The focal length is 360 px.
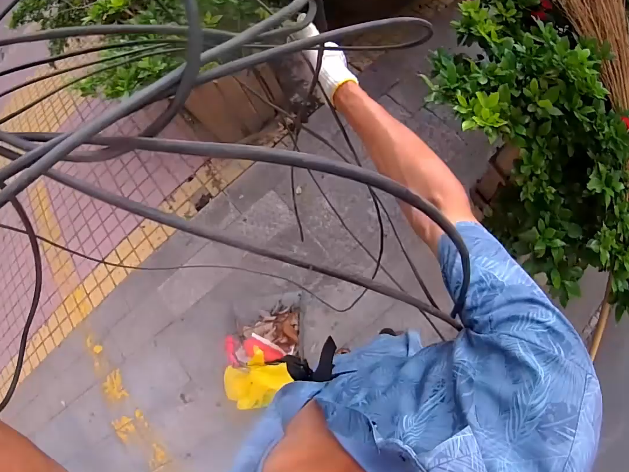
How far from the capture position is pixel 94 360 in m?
1.70

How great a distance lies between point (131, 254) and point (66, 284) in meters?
0.62

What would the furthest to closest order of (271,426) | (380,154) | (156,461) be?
(156,461)
(380,154)
(271,426)

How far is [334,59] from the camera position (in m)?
0.52

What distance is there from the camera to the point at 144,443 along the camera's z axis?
156.3cm

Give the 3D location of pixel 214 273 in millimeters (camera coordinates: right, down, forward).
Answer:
(-509, 195, 1775)

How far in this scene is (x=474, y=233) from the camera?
331mm

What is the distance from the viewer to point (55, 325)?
1.83 metres

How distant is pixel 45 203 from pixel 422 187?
9.047 ft

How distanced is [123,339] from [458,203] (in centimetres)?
189.6

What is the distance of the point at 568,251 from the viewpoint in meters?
0.69

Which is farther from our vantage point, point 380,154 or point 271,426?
point 380,154

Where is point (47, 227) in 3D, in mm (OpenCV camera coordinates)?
(-1881, -70, 2048)

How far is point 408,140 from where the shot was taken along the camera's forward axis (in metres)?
0.44

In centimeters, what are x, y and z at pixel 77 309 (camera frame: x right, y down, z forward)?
(-145.4, 46.5, 184.6)

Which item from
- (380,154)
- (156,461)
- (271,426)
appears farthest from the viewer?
(156,461)

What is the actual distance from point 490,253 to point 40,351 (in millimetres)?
2605

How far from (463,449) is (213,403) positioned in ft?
5.46

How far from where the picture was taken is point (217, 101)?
5.640 ft

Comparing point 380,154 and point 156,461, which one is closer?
point 380,154

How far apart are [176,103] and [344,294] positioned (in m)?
1.53

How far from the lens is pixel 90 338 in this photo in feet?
5.71
